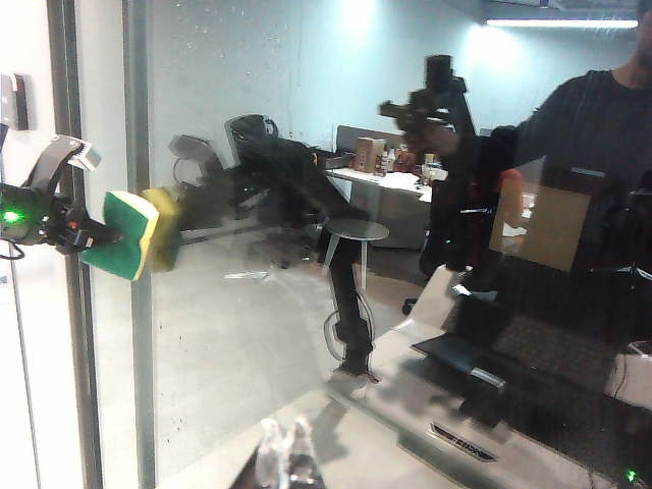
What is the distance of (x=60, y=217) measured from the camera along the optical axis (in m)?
0.502

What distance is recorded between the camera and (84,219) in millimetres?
523

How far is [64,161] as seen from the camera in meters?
0.504

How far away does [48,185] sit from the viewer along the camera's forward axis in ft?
1.645

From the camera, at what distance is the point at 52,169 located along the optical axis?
50.3cm

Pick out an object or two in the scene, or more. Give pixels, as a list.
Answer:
- glass [307, 153]
- grey frame strip [138, 307]

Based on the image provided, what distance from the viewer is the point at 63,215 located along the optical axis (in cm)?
50.4
